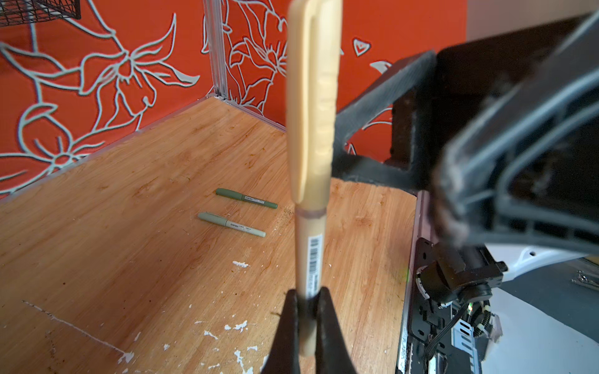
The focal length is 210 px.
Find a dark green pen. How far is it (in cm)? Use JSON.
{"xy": [225, 192], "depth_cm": 46.4}
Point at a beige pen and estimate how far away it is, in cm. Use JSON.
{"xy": [314, 16], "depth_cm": 4.9}
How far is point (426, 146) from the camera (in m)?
0.115
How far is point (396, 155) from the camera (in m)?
0.117
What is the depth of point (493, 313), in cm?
40.4
